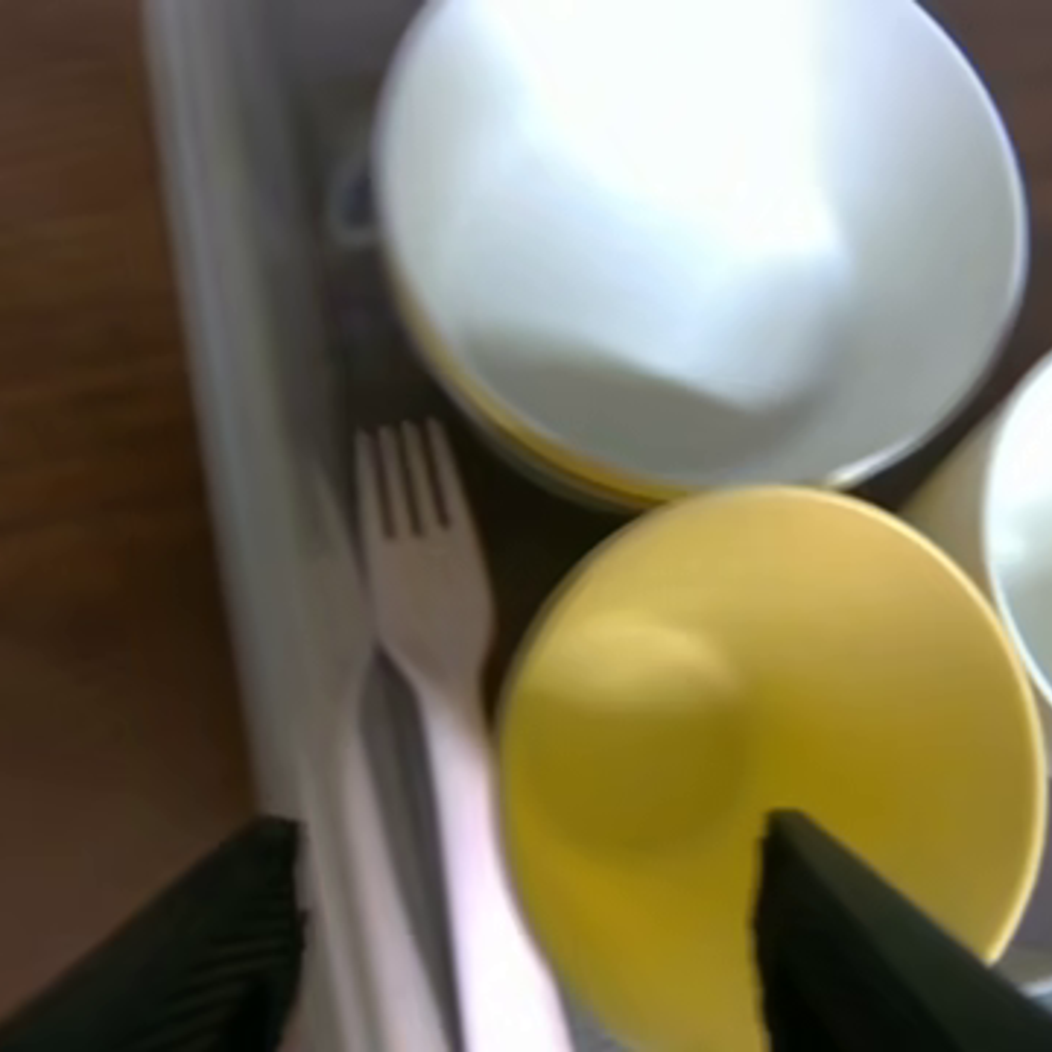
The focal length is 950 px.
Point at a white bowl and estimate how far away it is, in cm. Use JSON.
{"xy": [705, 203], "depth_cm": 22.0}
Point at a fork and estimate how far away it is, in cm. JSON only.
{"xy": [431, 597], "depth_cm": 21.6}
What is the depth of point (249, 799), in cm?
20.3
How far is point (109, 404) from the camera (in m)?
0.22
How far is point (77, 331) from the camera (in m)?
0.22
